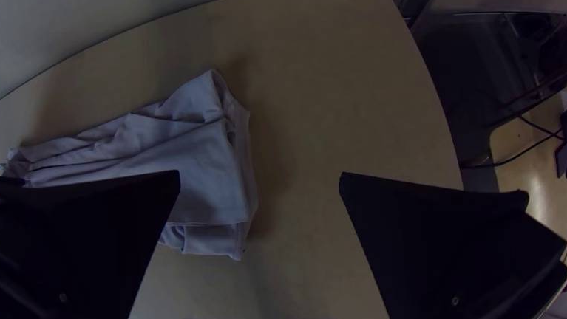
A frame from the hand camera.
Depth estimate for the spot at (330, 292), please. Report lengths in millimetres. About 311 mm.
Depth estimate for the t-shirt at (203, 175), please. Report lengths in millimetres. About 295 mm.
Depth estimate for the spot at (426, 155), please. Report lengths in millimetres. About 324 mm.
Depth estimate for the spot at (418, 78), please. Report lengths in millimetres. About 335 mm.
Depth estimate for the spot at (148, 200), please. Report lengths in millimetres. About 80 mm.
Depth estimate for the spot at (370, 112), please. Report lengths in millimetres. About 333 mm.
